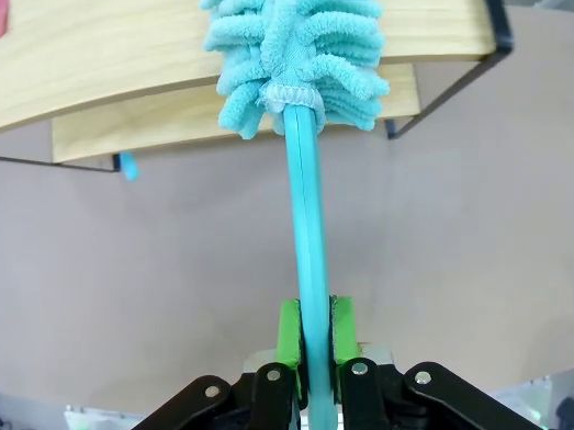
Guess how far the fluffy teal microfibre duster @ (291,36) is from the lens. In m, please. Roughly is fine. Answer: 0.13 m
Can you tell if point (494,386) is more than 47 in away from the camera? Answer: no
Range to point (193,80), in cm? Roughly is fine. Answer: 20 cm
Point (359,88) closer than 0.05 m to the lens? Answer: no
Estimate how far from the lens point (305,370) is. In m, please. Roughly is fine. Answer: 0.13 m
